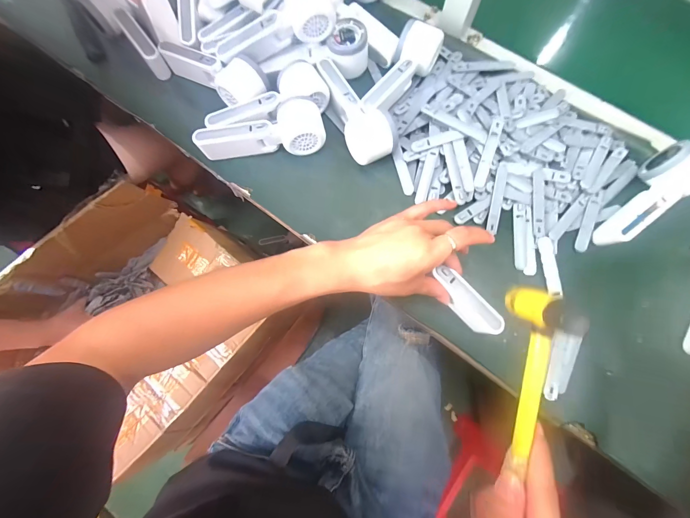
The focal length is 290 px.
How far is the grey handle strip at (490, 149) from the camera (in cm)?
39.6
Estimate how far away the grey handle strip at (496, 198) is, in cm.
39.4
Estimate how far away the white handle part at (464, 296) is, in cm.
33.8
